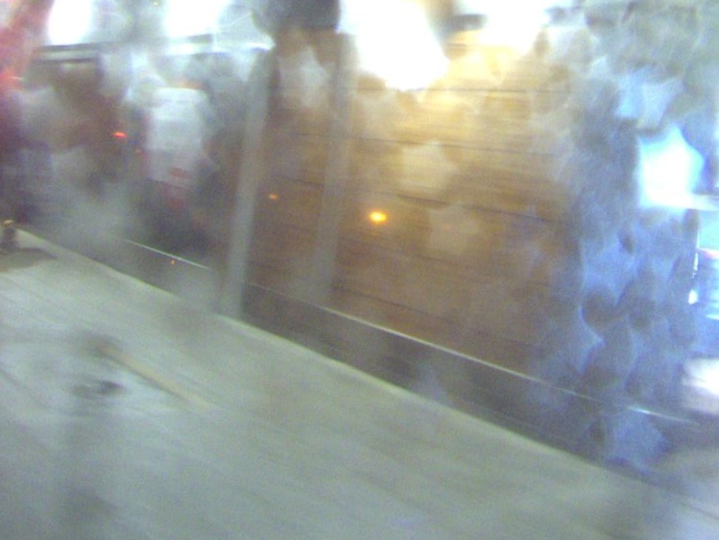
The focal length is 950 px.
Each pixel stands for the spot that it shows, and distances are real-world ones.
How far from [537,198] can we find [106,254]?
658cm

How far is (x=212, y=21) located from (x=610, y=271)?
17.9 feet

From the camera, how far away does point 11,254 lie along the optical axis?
10.7m

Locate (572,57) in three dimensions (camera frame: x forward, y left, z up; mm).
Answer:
(5464, -1268, 1210)

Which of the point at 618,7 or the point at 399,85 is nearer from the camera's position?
the point at 618,7

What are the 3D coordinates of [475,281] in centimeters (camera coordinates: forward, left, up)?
(607, -76, -7)

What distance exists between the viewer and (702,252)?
5156mm

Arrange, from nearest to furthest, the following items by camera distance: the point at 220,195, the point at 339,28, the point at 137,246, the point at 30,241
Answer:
the point at 339,28 → the point at 220,195 → the point at 137,246 → the point at 30,241

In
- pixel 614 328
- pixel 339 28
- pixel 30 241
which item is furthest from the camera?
pixel 30 241

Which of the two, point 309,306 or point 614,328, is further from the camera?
point 309,306

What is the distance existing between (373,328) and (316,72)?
7.13 feet

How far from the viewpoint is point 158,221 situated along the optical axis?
9.85 meters

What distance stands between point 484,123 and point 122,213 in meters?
5.76

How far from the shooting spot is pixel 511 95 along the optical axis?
586cm

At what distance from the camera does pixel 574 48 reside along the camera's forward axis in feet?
17.8

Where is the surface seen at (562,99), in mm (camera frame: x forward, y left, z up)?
(5514, -1210, 973)

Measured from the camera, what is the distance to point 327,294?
7.34 meters

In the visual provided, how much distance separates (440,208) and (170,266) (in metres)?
4.06

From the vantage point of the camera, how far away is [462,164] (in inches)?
244

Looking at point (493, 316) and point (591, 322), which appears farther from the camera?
point (493, 316)

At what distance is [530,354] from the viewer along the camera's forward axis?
5.58 meters

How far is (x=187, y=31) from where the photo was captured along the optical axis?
962 cm

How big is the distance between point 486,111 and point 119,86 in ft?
20.2
